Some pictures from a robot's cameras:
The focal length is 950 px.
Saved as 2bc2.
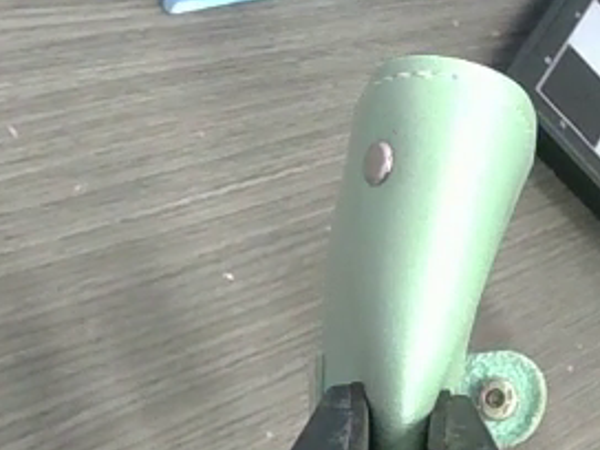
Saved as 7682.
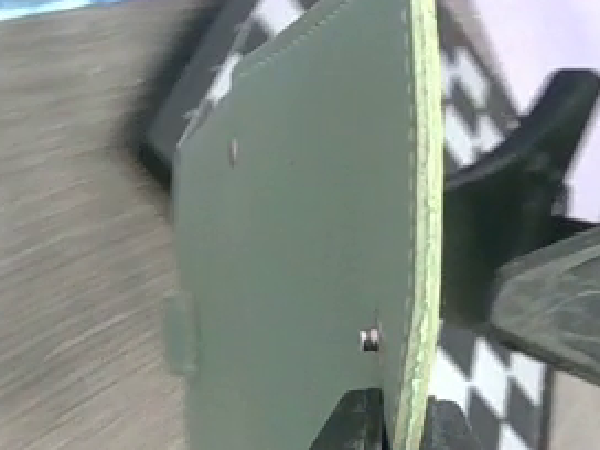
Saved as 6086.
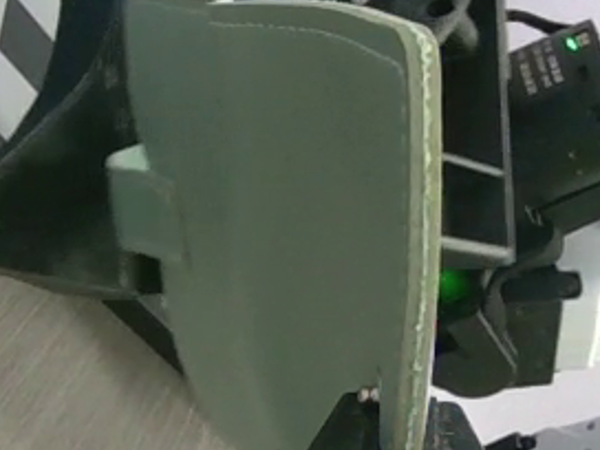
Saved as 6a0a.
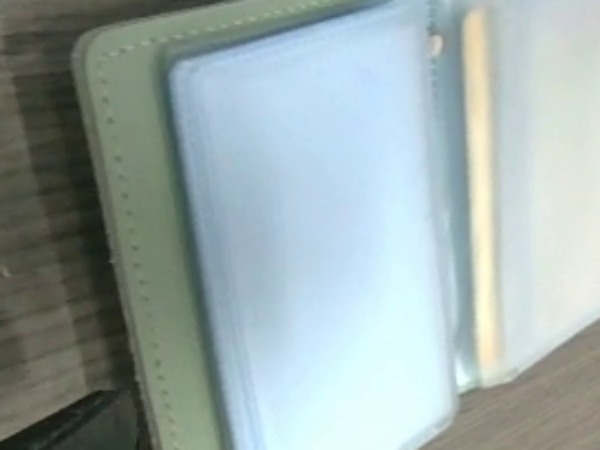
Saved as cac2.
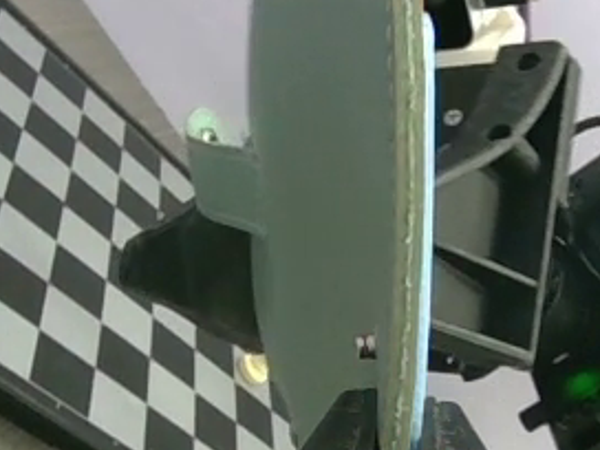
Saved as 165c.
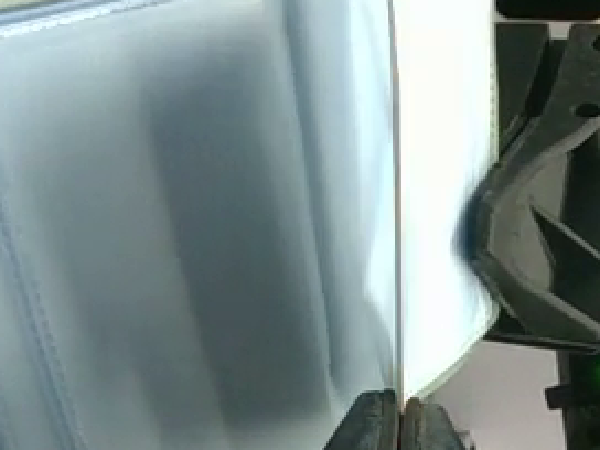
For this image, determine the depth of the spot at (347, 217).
Approximately 17.1cm.
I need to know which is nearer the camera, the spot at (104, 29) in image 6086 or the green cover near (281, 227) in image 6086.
The green cover near (281, 227) in image 6086.
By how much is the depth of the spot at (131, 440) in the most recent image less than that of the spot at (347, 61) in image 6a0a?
3.2cm.
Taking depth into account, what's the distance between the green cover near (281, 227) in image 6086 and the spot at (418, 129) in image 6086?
Approximately 4.3cm.
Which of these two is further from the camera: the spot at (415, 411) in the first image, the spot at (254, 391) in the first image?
The spot at (254, 391) in the first image.
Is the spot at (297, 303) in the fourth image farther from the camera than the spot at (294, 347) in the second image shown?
Yep.
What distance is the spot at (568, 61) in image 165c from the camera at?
Approximately 28.6cm.
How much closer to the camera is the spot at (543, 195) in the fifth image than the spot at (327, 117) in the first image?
8.3cm.
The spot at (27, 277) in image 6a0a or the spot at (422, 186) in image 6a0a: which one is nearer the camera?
The spot at (27, 277) in image 6a0a.
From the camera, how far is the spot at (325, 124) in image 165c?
Approximately 16.6cm.
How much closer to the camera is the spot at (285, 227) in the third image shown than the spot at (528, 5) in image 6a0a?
5.0cm.
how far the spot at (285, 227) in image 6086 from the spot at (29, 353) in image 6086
Approximately 23.6cm.
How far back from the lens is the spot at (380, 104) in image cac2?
Approximately 10.8cm.
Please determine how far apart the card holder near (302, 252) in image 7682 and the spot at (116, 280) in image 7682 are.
Approximately 23.7cm.
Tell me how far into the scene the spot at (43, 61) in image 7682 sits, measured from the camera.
Approximately 39.0cm.
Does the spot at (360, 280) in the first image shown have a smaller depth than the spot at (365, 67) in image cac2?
Nope.
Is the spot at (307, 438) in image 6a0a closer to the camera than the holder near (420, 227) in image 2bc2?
Nope.
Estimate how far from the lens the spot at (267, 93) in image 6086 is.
Approximately 15.3cm.
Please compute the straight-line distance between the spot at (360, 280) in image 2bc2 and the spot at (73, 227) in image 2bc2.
Approximately 17.9cm.
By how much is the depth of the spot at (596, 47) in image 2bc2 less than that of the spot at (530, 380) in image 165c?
41.1cm.
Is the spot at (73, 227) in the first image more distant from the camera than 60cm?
Nope.
